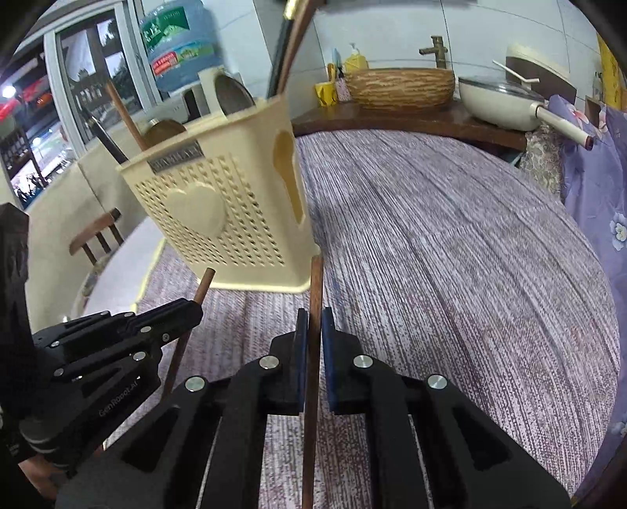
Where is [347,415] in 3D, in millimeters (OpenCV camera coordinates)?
(23, 106, 132)

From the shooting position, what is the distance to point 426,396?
0.061 m

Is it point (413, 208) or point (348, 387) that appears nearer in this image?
point (348, 387)

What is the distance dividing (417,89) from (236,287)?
67.3cm

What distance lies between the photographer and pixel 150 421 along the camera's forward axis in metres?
0.044

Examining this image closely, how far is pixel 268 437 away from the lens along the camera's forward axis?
0.126 metres

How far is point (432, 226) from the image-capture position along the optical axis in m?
0.236

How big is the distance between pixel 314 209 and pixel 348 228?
0.204 ft

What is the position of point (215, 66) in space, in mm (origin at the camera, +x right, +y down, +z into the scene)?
(-368, -713, 652)

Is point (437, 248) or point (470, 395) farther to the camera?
point (437, 248)

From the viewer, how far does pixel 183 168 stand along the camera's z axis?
0.135m

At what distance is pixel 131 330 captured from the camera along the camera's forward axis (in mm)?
109

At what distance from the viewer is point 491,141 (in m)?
0.455

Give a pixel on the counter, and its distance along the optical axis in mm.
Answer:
[451, 255], 204 mm

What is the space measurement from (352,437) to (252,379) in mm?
99

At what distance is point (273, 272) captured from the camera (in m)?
0.203

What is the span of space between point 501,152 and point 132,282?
88.8cm

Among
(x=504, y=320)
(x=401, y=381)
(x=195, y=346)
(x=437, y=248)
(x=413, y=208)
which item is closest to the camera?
(x=401, y=381)
